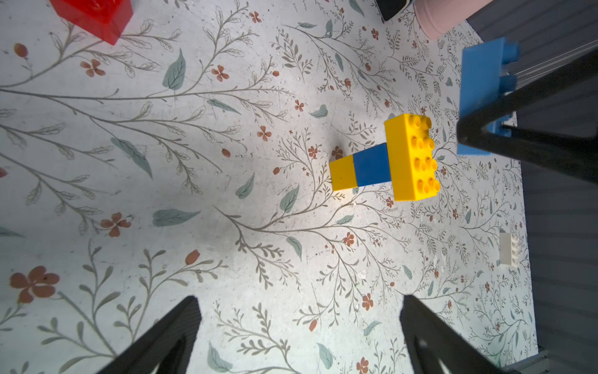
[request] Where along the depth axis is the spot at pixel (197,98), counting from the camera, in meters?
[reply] 0.179 m
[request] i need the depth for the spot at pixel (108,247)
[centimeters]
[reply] 14.0 cm
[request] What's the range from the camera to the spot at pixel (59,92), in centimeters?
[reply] 13.6 cm
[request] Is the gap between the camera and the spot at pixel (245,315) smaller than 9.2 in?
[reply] Yes
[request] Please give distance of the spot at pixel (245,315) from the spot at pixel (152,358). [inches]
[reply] 4.9 in
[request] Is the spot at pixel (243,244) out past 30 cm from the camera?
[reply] No
